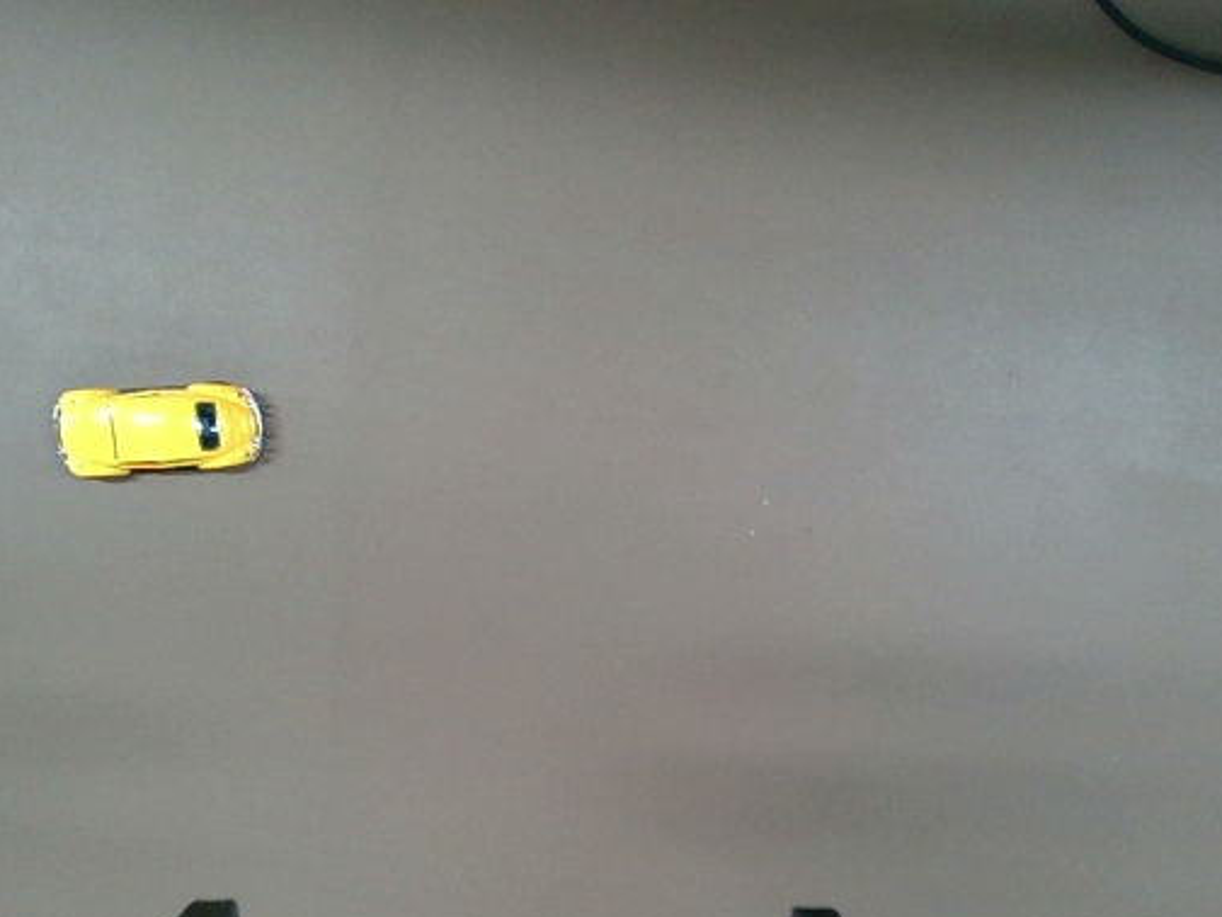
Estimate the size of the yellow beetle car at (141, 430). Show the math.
True span ≈ 10.8 cm
Endpoints: (57, 435), (263, 423)
Span in pixels = √((263 - 57)² + (435 - 423)²) = 206 px
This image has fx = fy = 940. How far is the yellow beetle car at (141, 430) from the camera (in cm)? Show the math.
Depth = focal length × true span / span in pixels = 940 × 10.8 / 206 = 49.3 cm
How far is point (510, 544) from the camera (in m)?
0.547
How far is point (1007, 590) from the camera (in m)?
0.568
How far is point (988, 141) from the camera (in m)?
0.528
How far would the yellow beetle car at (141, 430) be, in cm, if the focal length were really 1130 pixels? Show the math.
Depth = focal length × true span / span in pixels = 1130 × 10.8 / 206 = 59.2 cm
